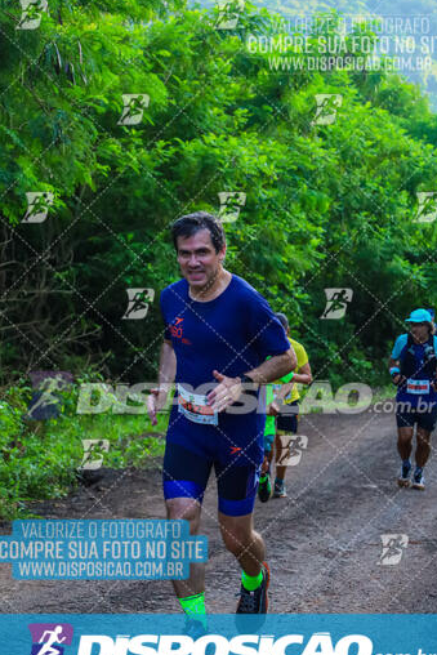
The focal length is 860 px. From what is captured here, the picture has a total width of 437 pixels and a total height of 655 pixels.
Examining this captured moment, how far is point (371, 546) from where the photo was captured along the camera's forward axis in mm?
7325

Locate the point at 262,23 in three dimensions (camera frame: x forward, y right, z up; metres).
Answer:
(16.32, 0.83, 5.75)

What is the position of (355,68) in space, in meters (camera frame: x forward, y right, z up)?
(33.46, 5.31, 10.04)

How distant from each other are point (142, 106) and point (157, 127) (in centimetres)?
238

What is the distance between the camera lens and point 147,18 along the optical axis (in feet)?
40.7

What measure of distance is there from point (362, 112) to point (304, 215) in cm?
937

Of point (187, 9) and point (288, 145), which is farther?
point (288, 145)

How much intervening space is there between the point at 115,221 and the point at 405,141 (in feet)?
50.7

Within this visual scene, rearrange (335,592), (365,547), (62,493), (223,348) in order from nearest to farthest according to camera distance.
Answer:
(223,348), (335,592), (365,547), (62,493)

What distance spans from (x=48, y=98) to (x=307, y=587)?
5.52m

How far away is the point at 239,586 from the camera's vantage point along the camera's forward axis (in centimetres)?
604

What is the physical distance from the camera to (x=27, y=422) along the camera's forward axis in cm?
1181

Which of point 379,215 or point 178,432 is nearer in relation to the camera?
point 178,432

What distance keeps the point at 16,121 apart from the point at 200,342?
207 inches

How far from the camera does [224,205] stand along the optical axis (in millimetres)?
15148

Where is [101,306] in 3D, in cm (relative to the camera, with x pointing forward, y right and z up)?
(1517, -206, 37)

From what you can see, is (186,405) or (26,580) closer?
(186,405)

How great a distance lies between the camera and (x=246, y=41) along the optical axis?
16.9 meters

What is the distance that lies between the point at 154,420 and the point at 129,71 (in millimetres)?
7197

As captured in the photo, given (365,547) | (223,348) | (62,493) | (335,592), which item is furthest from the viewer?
(62,493)

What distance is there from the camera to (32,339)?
13.7m

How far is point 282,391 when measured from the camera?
9.24m

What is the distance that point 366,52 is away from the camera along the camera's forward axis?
107 feet
